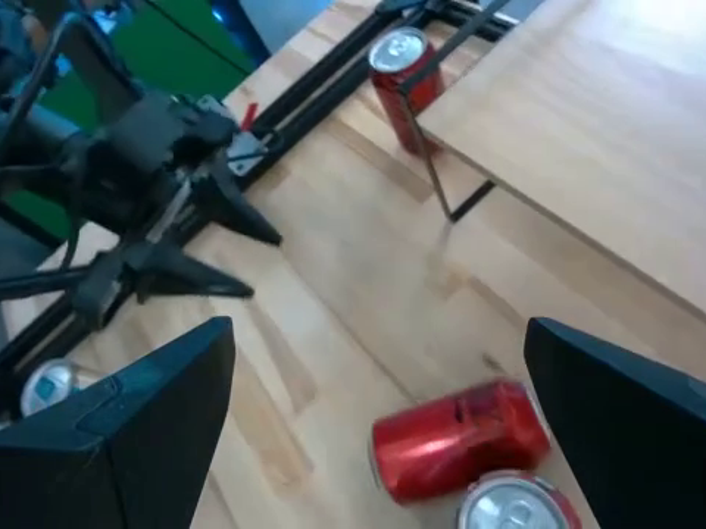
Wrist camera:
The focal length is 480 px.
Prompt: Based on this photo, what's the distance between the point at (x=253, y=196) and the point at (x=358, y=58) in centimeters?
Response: 23.3 cm

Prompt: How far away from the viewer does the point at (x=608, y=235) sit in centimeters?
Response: 26.6 cm

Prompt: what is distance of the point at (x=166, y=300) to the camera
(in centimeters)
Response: 58.2 cm

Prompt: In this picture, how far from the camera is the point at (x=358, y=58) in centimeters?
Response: 63.9 cm

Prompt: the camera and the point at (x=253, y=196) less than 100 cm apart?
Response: Yep

